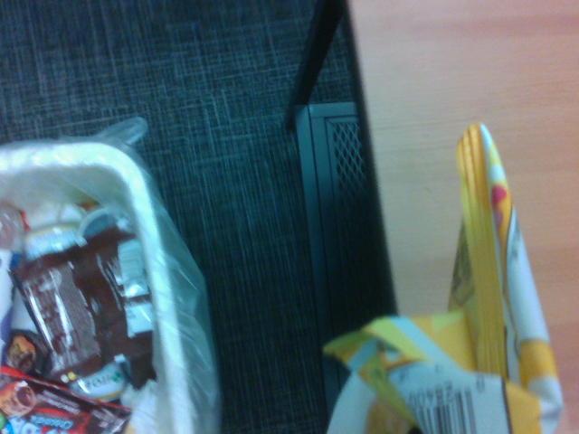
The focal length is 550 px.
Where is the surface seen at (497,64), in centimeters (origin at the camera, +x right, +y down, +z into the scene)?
(13.7, -9.8, 36.6)

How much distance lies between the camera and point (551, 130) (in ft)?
1.176

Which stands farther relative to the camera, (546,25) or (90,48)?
(90,48)

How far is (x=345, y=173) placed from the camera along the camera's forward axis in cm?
95.6

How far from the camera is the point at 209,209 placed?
95.3 centimetres

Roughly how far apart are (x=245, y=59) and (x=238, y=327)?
1.575 ft

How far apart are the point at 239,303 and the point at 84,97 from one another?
1.469 ft

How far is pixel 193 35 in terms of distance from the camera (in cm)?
99.7

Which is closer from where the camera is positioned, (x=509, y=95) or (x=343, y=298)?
(x=509, y=95)

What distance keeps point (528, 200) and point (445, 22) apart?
131 mm

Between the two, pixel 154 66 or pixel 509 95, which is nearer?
pixel 509 95

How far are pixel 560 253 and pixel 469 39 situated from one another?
0.152m

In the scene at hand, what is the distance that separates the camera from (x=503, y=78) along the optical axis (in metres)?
0.364

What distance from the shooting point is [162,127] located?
3.172 feet

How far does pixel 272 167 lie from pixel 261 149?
3.8cm

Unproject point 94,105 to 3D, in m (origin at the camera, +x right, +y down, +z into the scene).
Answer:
(-0.341, -0.185, 0.961)

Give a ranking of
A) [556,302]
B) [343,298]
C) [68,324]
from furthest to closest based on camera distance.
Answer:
1. [343,298]
2. [68,324]
3. [556,302]

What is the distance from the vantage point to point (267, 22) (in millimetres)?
1015

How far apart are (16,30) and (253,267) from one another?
585 millimetres

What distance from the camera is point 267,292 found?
0.942 m

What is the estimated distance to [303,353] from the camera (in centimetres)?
93.5

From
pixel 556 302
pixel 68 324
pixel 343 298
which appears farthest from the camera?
pixel 343 298

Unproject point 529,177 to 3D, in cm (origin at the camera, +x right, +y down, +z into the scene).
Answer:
(15.1, -2.2, 35.0)
